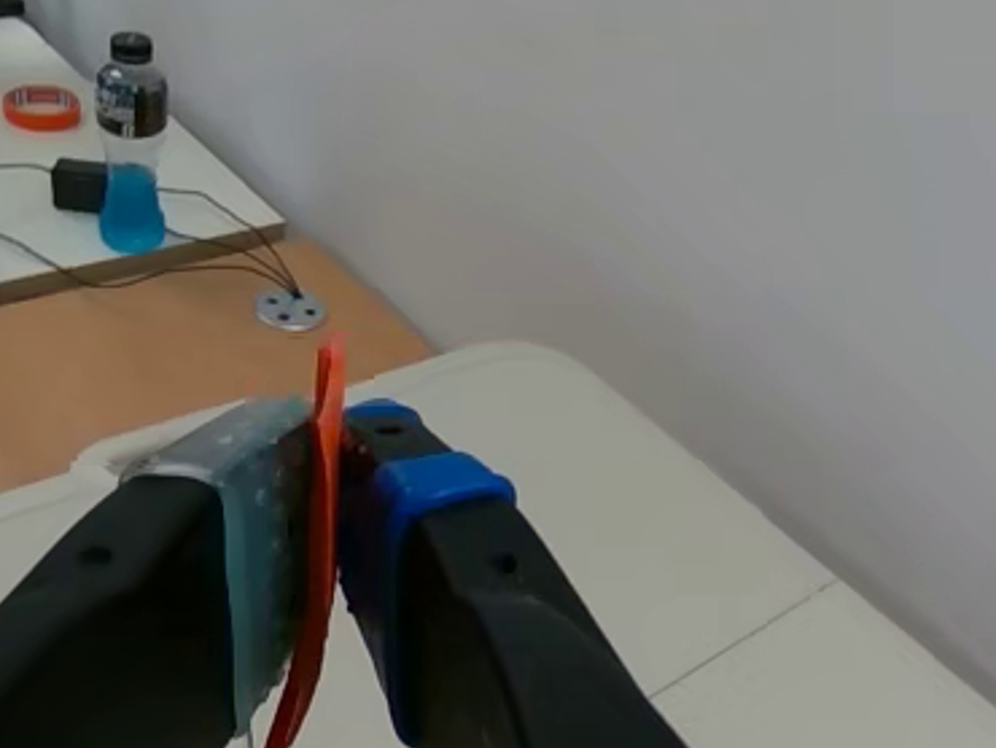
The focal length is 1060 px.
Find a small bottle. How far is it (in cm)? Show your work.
Position in the image: (127, 87)
Endpoints: (131, 33), (131, 251)
Apparent size = 251 − 33 = 218 px
True size ≈ 22.4 cm
Distance from the camera = focal length × true size ÷ apparent size = 1060 × 22.4 ÷ 218 = 108.9 cm
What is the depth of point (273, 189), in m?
1.24
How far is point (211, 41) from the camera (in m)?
1.25
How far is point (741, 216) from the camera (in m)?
0.75
